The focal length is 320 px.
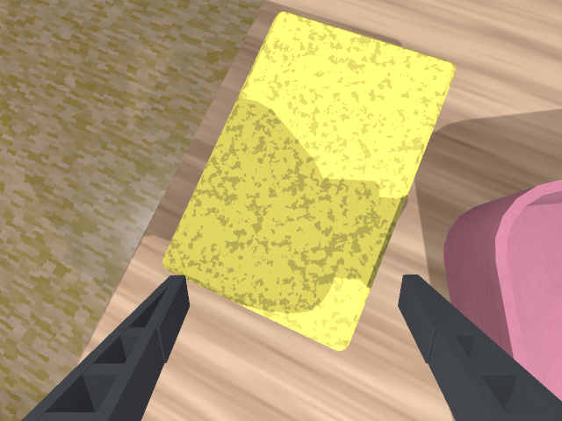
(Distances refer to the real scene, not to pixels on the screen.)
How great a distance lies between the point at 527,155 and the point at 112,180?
119.2 centimetres

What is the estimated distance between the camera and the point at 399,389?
0.138 metres

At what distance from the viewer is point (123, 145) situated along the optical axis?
1129mm

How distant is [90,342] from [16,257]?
1259 mm

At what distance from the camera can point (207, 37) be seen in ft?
3.804

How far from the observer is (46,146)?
3.805ft

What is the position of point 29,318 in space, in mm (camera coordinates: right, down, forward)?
(-837, 361, 1067)

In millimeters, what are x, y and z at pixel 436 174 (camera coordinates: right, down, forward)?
(73, -17, 151)

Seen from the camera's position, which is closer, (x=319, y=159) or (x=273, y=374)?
(x=319, y=159)

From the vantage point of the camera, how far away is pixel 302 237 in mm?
116

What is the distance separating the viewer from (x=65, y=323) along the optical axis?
1052mm

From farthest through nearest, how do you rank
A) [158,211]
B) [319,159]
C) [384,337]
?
[158,211], [384,337], [319,159]

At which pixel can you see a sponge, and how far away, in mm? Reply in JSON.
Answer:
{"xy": [311, 175], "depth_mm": 119}

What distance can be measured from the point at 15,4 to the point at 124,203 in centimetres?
96.6

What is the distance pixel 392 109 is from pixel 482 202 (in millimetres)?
67

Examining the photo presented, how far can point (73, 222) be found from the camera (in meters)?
1.104

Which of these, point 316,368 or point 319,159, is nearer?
point 319,159

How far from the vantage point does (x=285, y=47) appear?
0.128 m
